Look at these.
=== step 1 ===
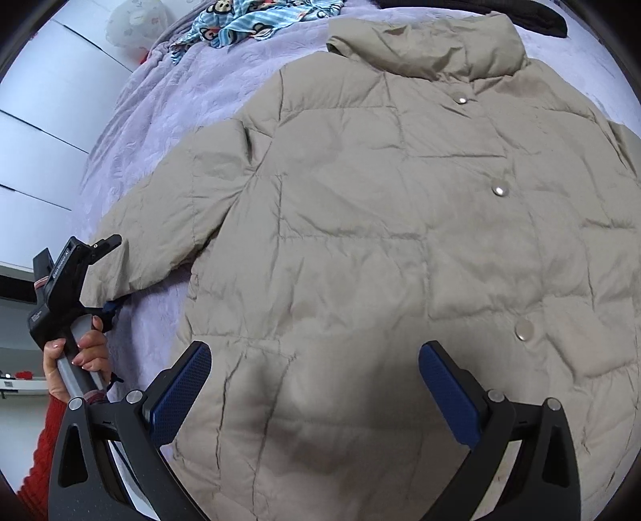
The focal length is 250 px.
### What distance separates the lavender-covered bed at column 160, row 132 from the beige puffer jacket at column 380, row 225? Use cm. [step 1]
In the real scene, the lavender-covered bed at column 160, row 132 and the beige puffer jacket at column 380, row 225 are separated by 42.6 cm, point to point.

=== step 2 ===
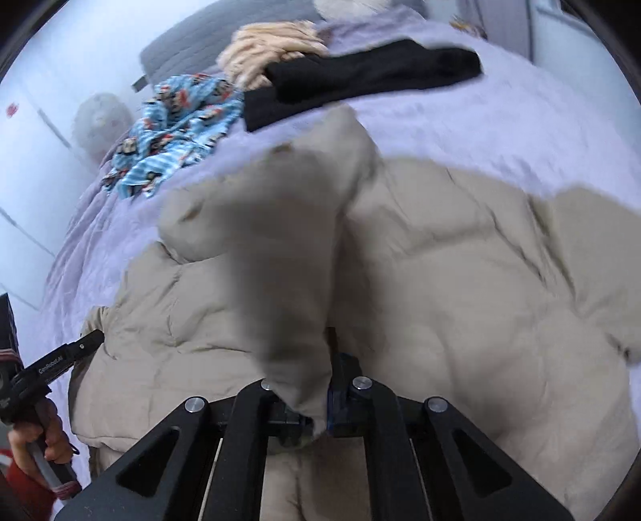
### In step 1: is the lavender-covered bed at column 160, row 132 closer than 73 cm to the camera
Yep

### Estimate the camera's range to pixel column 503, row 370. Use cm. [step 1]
Judging by eye, pixel column 503, row 370 is 10.1 cm from the camera.

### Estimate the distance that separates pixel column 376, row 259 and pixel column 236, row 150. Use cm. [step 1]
Pixel column 376, row 259 and pixel column 236, row 150 sit about 15.5 cm from each other.

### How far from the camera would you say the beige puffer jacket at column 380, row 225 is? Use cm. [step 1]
The photo places the beige puffer jacket at column 380, row 225 at a depth of 15.6 cm.

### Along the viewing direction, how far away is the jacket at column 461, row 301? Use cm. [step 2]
The distance between the lens and the jacket at column 461, row 301 is 12.6 cm.

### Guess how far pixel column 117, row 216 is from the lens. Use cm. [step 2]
Looking through the camera, pixel column 117, row 216 is about 42.2 cm away.

